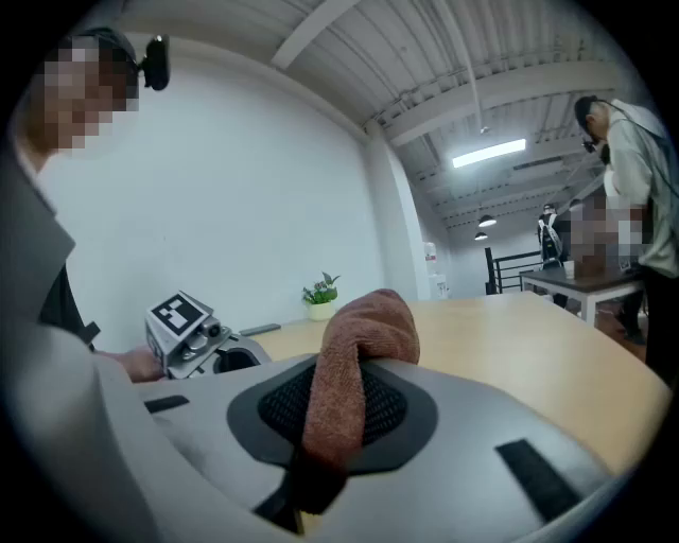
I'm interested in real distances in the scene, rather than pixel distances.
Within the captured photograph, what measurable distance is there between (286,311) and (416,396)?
771 millimetres

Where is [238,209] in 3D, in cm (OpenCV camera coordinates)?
(-46.1, -28.3, 64.2)

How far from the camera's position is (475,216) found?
398.7 cm

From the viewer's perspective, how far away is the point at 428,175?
2.957 metres

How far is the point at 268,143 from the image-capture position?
2.572ft

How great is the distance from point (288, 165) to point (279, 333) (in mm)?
952

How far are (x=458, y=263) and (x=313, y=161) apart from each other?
17.732ft

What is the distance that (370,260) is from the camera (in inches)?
53.82

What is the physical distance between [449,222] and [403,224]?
448.9cm

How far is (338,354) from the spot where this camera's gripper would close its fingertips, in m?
0.031

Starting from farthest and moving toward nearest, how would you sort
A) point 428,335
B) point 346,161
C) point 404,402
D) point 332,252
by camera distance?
point 346,161 > point 332,252 > point 428,335 > point 404,402

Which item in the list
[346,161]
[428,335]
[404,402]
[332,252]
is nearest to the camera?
[404,402]

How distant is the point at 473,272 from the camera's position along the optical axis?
13.701ft

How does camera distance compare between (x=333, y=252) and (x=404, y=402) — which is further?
(x=333, y=252)

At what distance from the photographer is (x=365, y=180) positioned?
5.091ft

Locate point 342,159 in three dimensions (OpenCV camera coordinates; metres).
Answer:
(0.041, -1.037, 1.313)

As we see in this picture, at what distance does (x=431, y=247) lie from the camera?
2037mm

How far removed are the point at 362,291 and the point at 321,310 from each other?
0.552 m

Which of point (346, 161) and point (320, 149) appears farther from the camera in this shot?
point (346, 161)

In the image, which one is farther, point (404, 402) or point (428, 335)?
point (428, 335)

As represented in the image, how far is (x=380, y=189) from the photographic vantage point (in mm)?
1596

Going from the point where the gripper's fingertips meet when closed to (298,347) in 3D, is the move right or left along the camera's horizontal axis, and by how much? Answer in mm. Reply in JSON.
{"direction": "left", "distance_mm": 102}

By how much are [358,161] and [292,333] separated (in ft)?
5.740

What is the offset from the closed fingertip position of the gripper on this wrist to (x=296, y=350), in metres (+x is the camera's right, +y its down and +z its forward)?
(-0.103, 0.160, 0.284)

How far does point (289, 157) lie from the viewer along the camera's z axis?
2.910ft

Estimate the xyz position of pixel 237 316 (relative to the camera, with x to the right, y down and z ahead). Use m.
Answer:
(-0.418, 0.192, 0.585)

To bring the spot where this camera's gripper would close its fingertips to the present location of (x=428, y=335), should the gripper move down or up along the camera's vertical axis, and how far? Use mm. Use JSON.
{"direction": "down", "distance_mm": 118}
